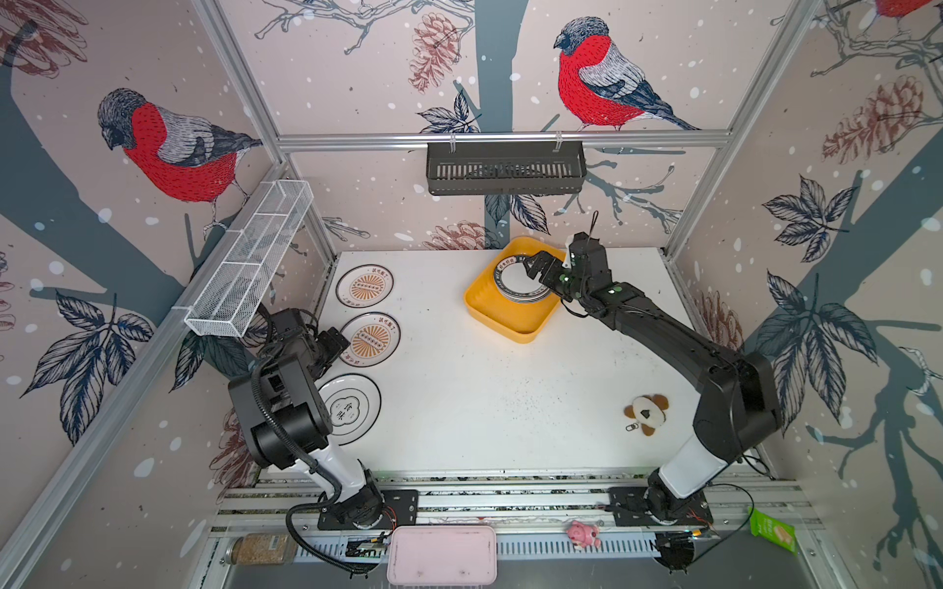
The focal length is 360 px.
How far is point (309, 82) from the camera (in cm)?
85.1
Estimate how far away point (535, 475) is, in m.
0.808
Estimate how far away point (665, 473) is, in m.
0.640
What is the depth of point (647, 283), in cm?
114.9
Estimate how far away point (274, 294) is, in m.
0.964
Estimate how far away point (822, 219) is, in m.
0.687
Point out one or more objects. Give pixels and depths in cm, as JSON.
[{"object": "green snack packet", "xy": [785, 535], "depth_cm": 70.3}, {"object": "brown white plush toy", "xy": [649, 411], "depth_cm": 84.4}, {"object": "pink pig toy", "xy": [582, 536], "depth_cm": 69.0}, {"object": "black hanging wire basket", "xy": [452, 169], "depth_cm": 95.1}, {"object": "white wire mesh shelf", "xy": [251, 251], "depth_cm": 80.8}]
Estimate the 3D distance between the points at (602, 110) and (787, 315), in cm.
64.1
